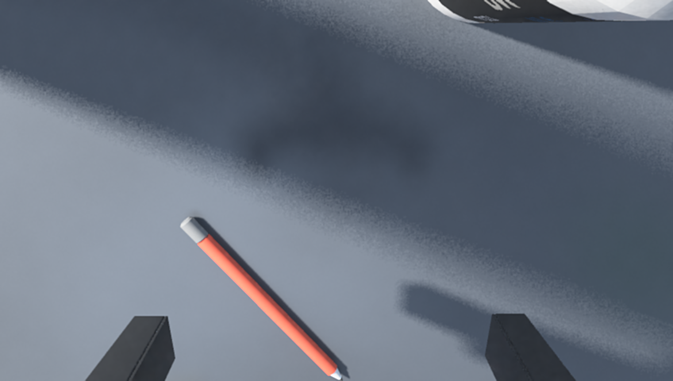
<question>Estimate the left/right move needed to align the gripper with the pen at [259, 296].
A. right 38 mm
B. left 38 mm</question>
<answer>B</answer>
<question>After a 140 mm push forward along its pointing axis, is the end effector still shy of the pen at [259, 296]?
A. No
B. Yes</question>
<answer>A</answer>
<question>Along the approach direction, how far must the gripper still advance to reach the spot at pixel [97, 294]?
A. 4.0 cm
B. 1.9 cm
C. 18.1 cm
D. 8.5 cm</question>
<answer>D</answer>
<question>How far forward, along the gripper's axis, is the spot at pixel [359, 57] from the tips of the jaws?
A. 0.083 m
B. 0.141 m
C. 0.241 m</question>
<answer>A</answer>
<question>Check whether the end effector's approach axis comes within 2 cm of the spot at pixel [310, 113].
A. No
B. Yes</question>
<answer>A</answer>
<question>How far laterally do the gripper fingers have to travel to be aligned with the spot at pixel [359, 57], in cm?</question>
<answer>right 1.3 cm</answer>
